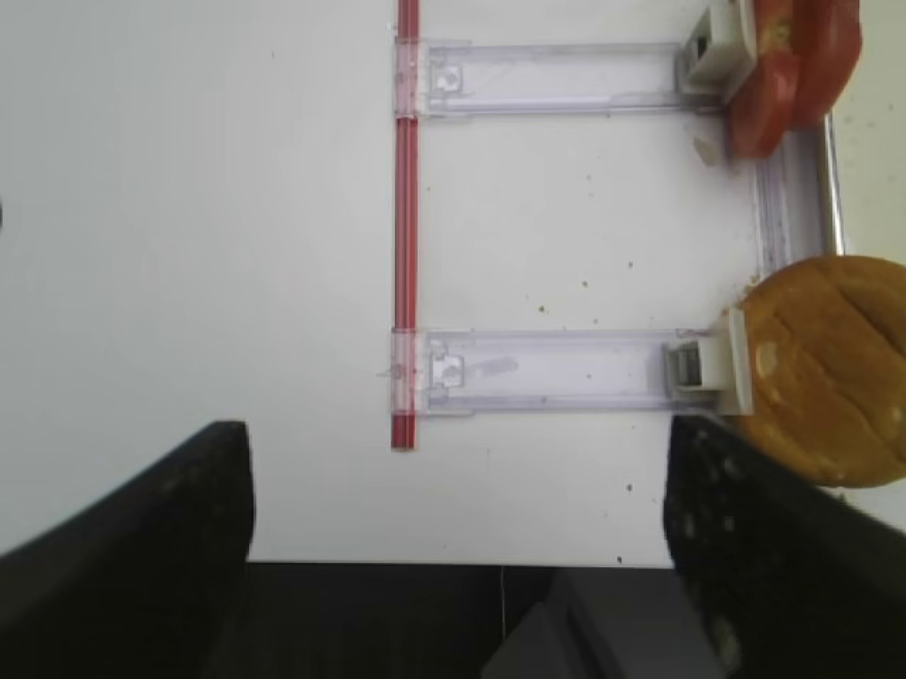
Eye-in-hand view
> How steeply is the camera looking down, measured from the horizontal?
84 deg
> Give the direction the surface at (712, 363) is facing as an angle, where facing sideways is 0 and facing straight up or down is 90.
67 deg
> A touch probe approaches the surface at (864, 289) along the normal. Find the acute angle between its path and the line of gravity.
43 deg
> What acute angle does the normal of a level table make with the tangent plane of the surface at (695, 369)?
4 deg
